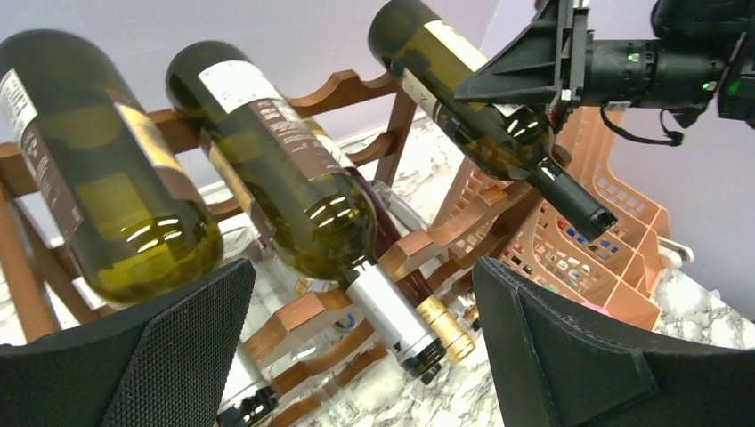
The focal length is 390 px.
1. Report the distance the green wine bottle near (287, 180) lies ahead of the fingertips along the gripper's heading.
9.4 cm
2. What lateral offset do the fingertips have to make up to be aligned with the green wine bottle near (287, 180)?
left 5.1 cm
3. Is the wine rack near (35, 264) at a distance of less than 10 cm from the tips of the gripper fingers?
no
